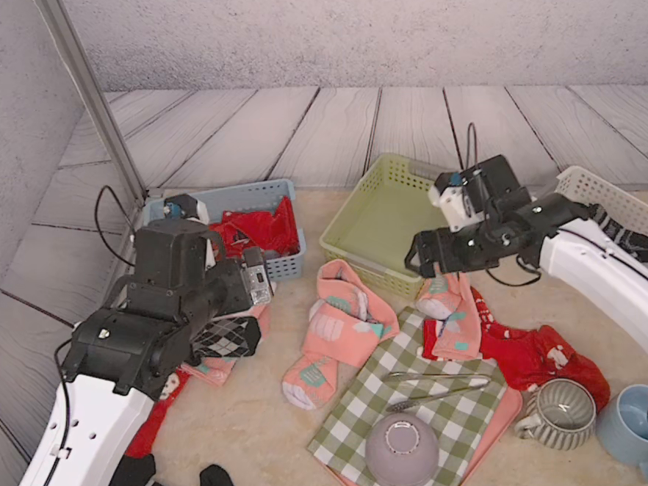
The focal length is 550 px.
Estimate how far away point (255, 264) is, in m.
0.65
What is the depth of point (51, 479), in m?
0.41
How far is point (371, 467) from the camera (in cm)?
83.2
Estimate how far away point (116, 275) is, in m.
1.14
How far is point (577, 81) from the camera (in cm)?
107.7
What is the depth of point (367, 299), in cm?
98.2
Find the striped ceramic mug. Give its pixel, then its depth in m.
(560, 413), 0.900 m
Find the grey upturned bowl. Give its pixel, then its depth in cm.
(402, 451), 79.8 cm
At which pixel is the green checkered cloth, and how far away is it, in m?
(458, 398), 0.914 m
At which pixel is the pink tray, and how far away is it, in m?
(507, 414), 0.895 m
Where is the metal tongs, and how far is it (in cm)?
(461, 382), 93.2 cm
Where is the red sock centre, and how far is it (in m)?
(524, 362), 0.916 m
